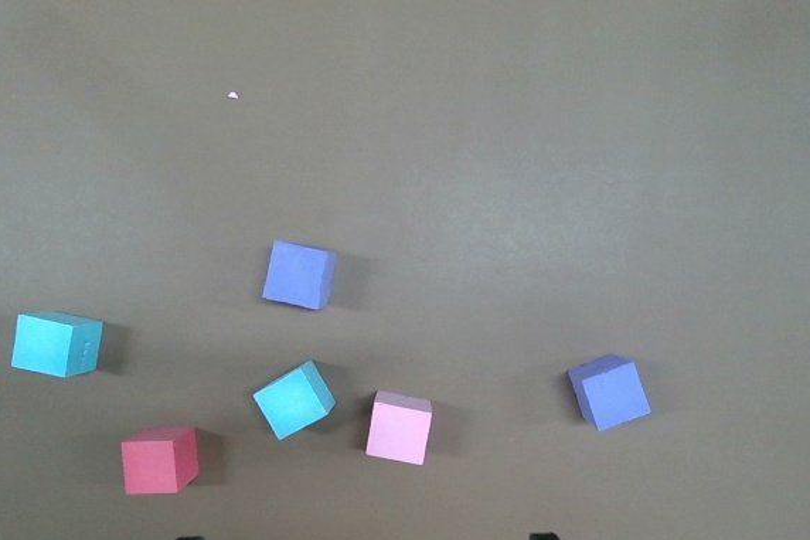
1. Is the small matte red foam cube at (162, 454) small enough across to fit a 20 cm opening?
yep
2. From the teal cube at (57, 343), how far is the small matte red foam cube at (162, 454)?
16.5 cm
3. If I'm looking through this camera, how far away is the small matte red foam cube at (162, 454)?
59.5 cm
